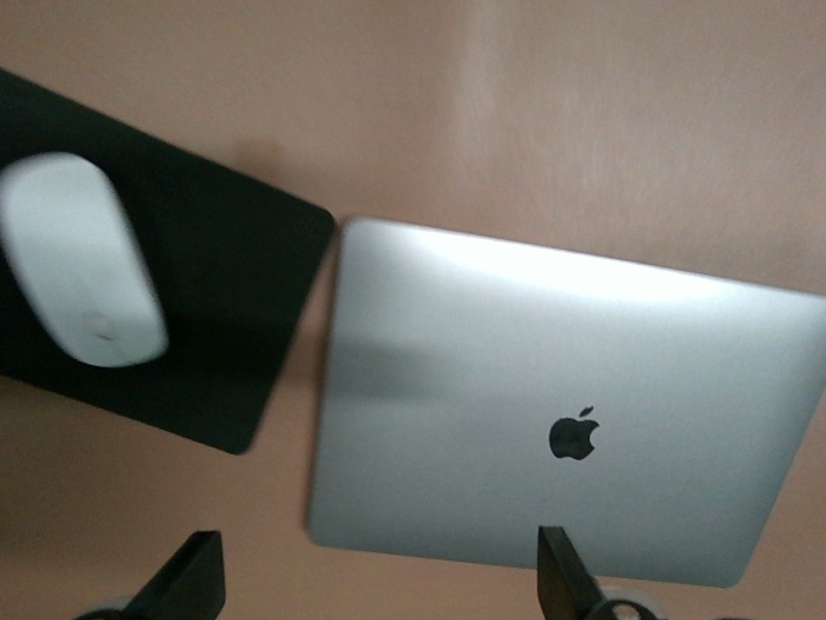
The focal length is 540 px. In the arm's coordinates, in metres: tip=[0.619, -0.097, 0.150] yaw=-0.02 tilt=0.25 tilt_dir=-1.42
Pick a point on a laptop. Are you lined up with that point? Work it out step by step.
Laptop: pixel (518, 387)
Going straight down, the gripper lands at: (386, 357)
Gap right in the image ≈ 0.077 m
Gap up in the image ≈ -0.022 m
Image right, in the arm's axes = (cos(yaw), sin(yaw)) = (cos(-0.02), sin(-0.02)) = (1.000, -0.020)
Image up, in the arm's axes = (-sin(yaw), cos(yaw)) = (0.020, 1.000)
Move = gap right × image right + gap up × image up = 0.077 × (1.000, -0.020) + (-0.022) × (0.020, 1.000) = (0.077, -0.024) m
Target = tip + move = (0.619, -0.097) + (0.077, -0.024) = (0.696, -0.121) m
Distance to move = √(0.077² + (-0.024)²) = 0.081 m
Lined up (within 0.02 m)? 0.081 ≥ 0.02, so no
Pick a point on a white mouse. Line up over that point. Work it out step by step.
White mouse: pixel (64, 234)
Going straight down, the gripper lands at: (386, 357)
Gap right in the image ≈ -0.160 m
Gap up in the image ≈ 0.077 m
Image right, in the arm's axes = (cos(yaw), sin(yaw)) = (cos(-0.02), sin(-0.02)) = (1.000, -0.020)
Image up, in the arm's axes = (-sin(yaw), cos(yaw)) = (0.020, 1.000)
Move = gap right × image right + gap up × image up = -0.160 × (1.000, -0.020) + 0.077 × (0.020, 1.000) = (-0.158, 0.080) m
Target = tip + move = (0.619, -0.097) + (-0.158, 0.080) = (0.461, -0.017) m
Distance to move = √((-0.158)² + 0.080²) = 0.177 m
Already lined up (within 0.02 m)? 0.177 ≥ 0.02, so no
